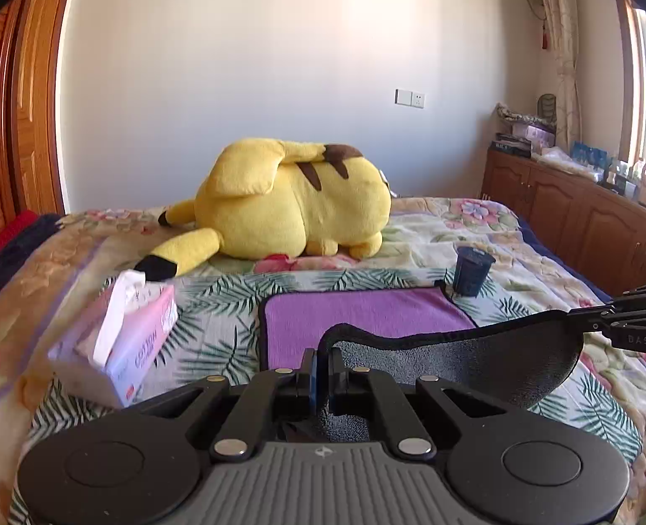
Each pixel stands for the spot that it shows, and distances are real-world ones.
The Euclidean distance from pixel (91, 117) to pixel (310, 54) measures 114.9 centimetres.
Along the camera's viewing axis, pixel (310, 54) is 126.1 centimetres out.
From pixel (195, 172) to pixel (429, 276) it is 130.7 centimetres.
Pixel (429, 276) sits 50.8 centimetres from the camera.
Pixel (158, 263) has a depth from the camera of 42.3 centimetres.
